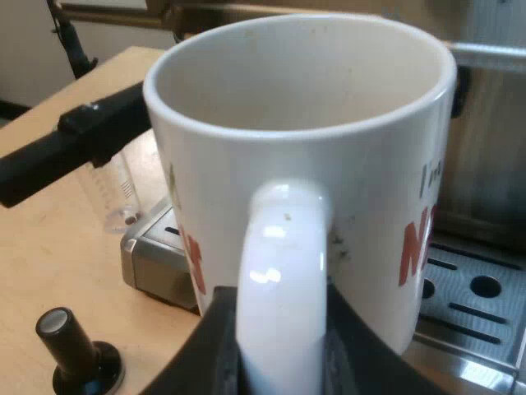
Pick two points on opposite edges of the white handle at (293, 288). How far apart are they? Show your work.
Actual span: about 1.6 cm
Endpoints: (239, 285), (326, 290)
Span in pixels = sqrt((326 - 239)^2 + (290 - 285)^2) = 87 px
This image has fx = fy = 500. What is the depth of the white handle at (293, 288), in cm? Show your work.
Distance = focal length * actual span / span in pixels = 500 * 1.6 / 87 = 9.2 cm
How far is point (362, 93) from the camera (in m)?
0.17
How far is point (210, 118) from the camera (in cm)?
17.1
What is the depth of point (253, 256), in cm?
9.5
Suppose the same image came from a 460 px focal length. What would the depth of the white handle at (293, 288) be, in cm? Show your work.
Distance = focal length * actual span / span in pixels = 460 * 1.6 / 87 = 8.5 cm
